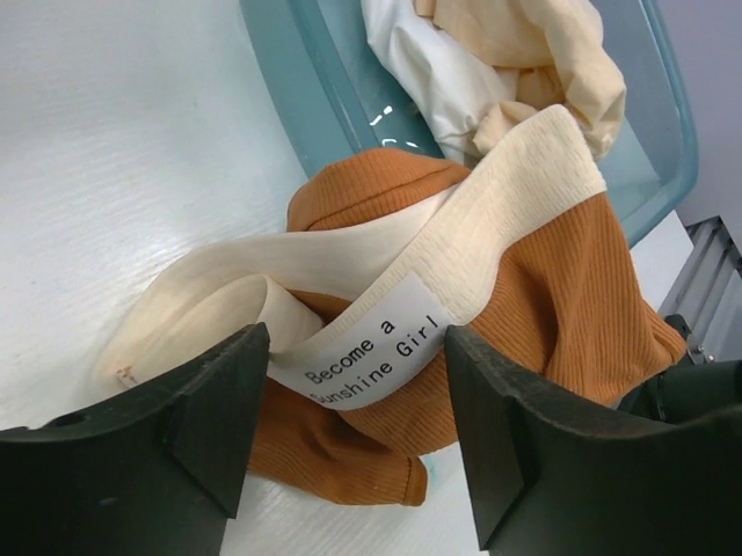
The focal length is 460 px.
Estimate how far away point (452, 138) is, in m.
0.27
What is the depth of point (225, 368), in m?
0.10
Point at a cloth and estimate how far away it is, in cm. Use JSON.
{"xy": [542, 45], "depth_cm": 25.6}
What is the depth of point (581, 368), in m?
0.16
